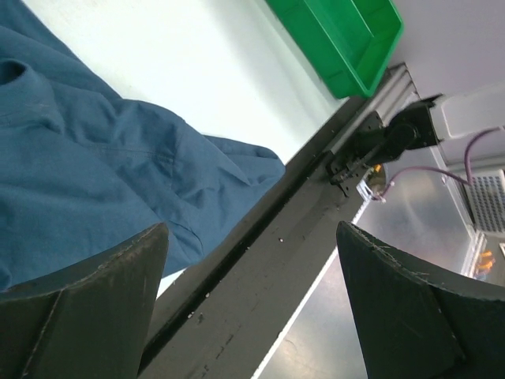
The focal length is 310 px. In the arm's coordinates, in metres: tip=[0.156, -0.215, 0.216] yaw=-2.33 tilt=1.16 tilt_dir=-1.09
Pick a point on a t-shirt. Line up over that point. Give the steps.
T-shirt: at (80, 158)
Going straight down, the gripper lands at: (134, 237)
Error right in the picture ≈ -0.061 m
Error up in the picture ≈ 0.060 m
Picture right, in the arm's axes = (cos(yaw), sin(yaw)) = (cos(-2.33), sin(-2.33)) = (-0.688, -0.725)
Picture up, in the arm's axes = (-sin(yaw), cos(yaw)) = (0.725, -0.688)
Move = error right · picture right + error up · picture up = -0.061 · (-0.688, -0.725) + 0.060 · (0.725, -0.688) = (0.085, 0.003) m
Goal = tip + move = (0.156, -0.215) + (0.085, 0.003) = (0.241, -0.212) m
Length of the move = √(0.085² + 0.003²) = 0.085 m
Lined up before moving (within 0.02 m)? 0.085 ≥ 0.02, so no
